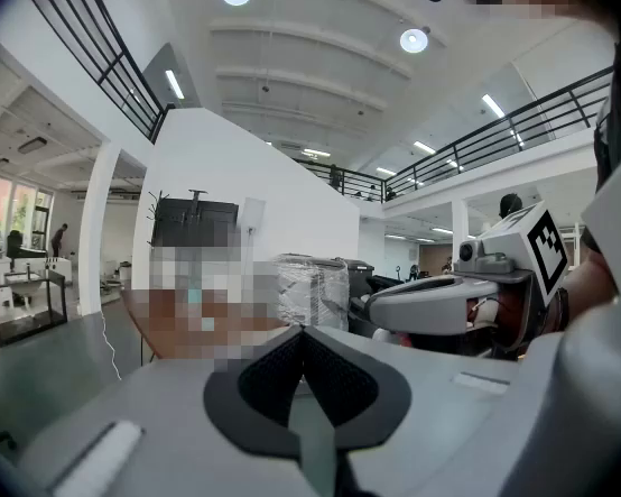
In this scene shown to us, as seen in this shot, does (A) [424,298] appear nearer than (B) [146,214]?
Yes

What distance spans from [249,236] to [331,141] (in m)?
4.854

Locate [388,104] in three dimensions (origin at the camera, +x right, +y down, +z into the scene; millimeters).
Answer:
(2130, -3815, 3473)

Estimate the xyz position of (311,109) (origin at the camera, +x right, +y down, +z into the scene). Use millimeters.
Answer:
(50, -4019, 4048)

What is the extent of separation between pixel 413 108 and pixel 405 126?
56.9cm

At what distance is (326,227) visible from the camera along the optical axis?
8.922 ft

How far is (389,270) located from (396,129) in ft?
14.601

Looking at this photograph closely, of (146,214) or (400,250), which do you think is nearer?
(146,214)

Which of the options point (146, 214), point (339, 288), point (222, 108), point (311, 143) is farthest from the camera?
point (311, 143)

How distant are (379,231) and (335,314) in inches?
193.21

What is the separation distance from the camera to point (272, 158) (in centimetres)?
249.6

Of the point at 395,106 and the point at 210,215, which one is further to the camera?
the point at 395,106

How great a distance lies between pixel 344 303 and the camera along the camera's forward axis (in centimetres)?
120.5

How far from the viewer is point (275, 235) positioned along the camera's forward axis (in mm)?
2422

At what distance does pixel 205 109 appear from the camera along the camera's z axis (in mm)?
2180

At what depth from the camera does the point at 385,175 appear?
573.5cm

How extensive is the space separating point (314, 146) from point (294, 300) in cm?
582.8

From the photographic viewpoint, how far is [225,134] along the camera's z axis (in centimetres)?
227.4

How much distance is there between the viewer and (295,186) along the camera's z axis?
2582mm

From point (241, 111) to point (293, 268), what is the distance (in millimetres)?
5606

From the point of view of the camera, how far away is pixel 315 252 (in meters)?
2.622

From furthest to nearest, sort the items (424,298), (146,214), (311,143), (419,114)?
(311,143), (419,114), (146,214), (424,298)

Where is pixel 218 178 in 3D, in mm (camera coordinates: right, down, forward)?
(-1370, -1031, 2203)
